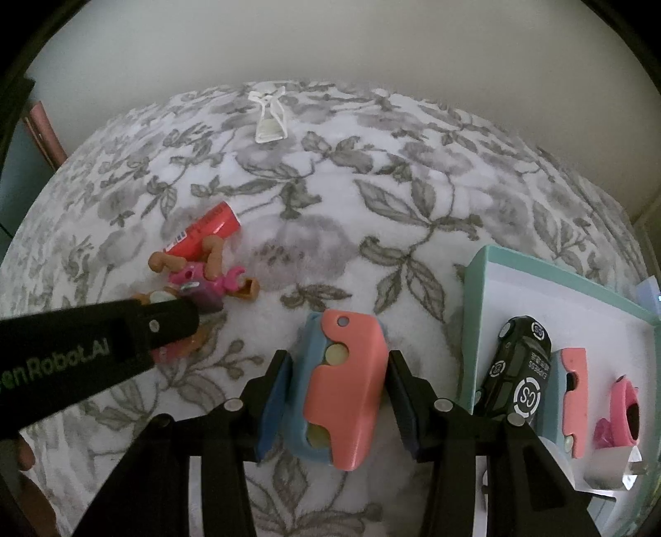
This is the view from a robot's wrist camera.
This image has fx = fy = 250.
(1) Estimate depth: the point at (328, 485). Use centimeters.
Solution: Estimated at 9.7 cm.
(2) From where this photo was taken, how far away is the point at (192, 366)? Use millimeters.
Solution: 122 mm from the camera.
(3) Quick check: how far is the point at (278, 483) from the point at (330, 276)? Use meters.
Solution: Roughly 0.117 m in a straight line.
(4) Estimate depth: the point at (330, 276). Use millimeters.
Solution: Maybe 144 mm.
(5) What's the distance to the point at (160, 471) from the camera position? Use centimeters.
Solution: Roughly 4.2 cm.
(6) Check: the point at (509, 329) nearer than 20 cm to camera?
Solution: yes
